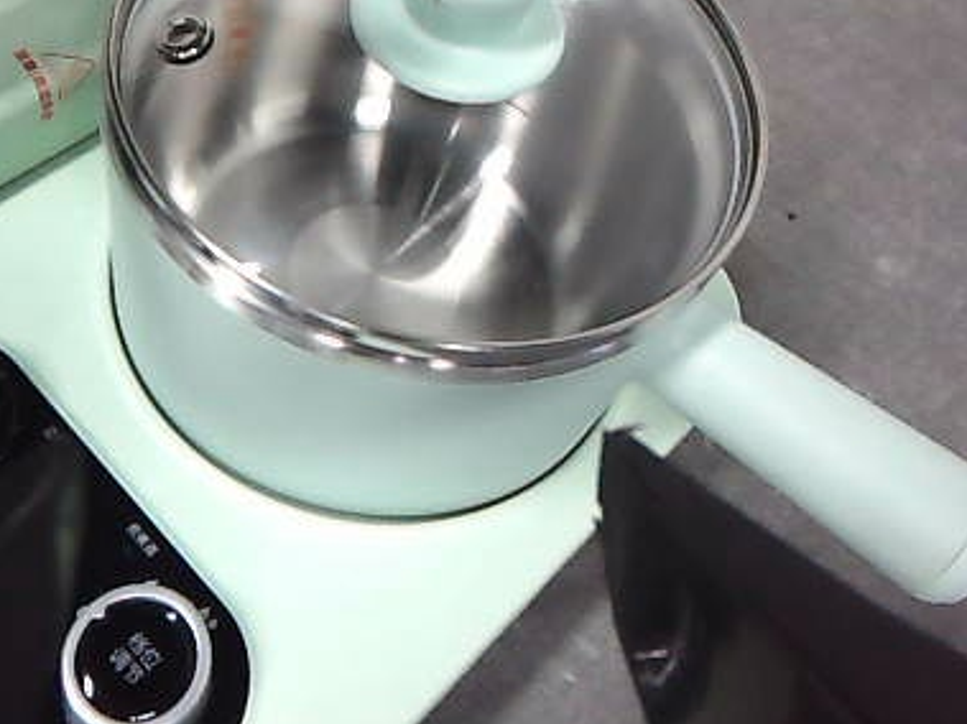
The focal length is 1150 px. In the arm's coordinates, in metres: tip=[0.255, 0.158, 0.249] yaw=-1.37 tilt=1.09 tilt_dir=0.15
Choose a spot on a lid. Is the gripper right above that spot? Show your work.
Lid: at (463, 151)
Where the gripper would land: below the image
Gap right in the image ≈ 0.045 m
Gap up in the image ≈ 0.158 m
Image right, in the arm's axes = (cos(yaw), sin(yaw)) = (cos(-1.37), sin(-1.37)) = (0.199, -0.980)
Image up, in the arm's axes = (-sin(yaw), cos(yaw)) = (0.980, 0.199)
Move = gap right * image right + gap up * image up = 0.045 * (0.199, -0.980) + 0.158 * (0.980, 0.199) = (0.164, -0.013) m
Target = tip + move = (0.255, 0.158) + (0.164, -0.013) = (0.419, 0.145) m
Distance to move = sqrt(0.164^2 + (-0.013)^2) = 0.165 m
Lined up (within 0.02 m)? 0.165 >= 0.02, so no
